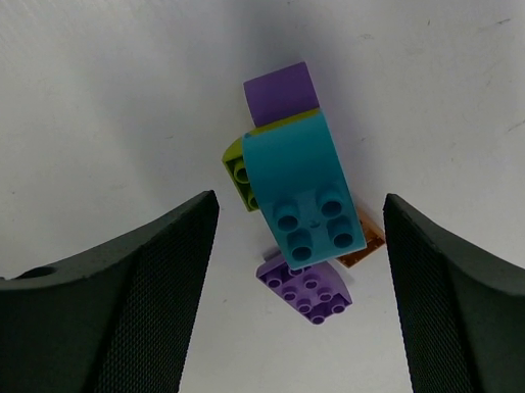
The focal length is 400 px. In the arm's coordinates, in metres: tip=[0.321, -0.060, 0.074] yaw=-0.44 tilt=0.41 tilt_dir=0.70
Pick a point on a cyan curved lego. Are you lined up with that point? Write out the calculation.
Cyan curved lego: pixel (296, 177)
Where the gripper would land: (298, 199)
Offset right in the image ≈ -0.001 m
Offset up in the image ≈ 0.015 m
Image right, in the arm's axes = (cos(yaw), sin(yaw)) = (cos(-0.44), sin(-0.44)) = (0.905, -0.426)
Image up, in the arm's axes = (-sin(yaw), cos(yaw)) = (0.426, 0.905)
Move = offset right × image right + offset up × image up = -0.001 × (0.905, -0.426) + 0.015 × (0.426, 0.905) = (0.005, 0.014) m
Goal = tip + move = (0.321, -0.060) + (0.005, 0.014) = (0.326, -0.046) m
Length of the move = √(0.005² + 0.014²) = 0.015 m
Lined up (within 0.02 m)? 0.015 < 0.02, so yes
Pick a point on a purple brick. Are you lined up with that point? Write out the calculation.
Purple brick: pixel (278, 95)
Where the gripper would land: (298, 199)
Offset right in the image ≈ -0.002 m
Offset up in the image ≈ 0.020 m
Image right, in the arm's axes = (cos(yaw), sin(yaw)) = (cos(-0.44), sin(-0.44)) = (0.905, -0.426)
Image up, in the arm's axes = (-sin(yaw), cos(yaw)) = (0.426, 0.905)
Move = offset right × image right + offset up × image up = -0.002 × (0.905, -0.426) + 0.020 × (0.426, 0.905) = (0.007, 0.019) m
Goal = tip + move = (0.321, -0.060) + (0.007, 0.019) = (0.328, -0.041) m
Length of the move = √(0.007² + 0.019²) = 0.02025 m
Lined up (within 0.02 m)? 0.02025 ≥ 0.02, so no
